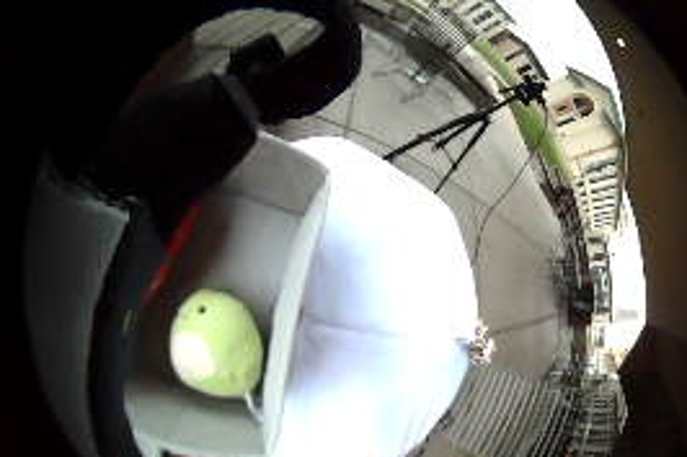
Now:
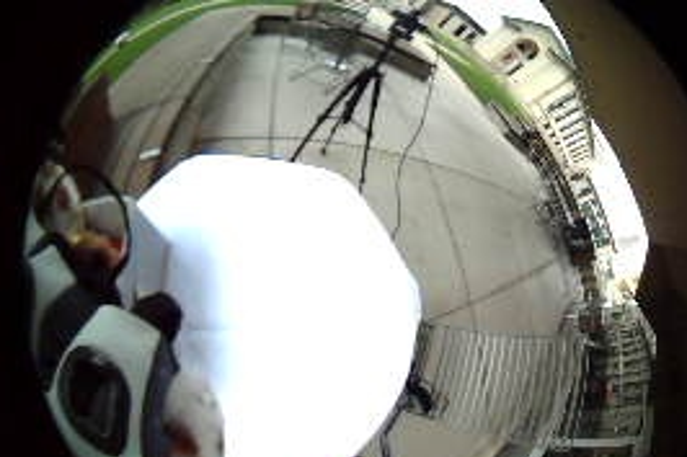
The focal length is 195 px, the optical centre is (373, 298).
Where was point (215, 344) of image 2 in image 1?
[331, 343]
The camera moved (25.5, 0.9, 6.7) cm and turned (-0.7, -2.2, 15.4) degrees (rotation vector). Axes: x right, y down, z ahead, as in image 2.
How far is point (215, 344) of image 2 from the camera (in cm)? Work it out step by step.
Same point in image 1: (331, 343)
Lens distortion: too large to triangulate
Depth ≈ 29.6 cm
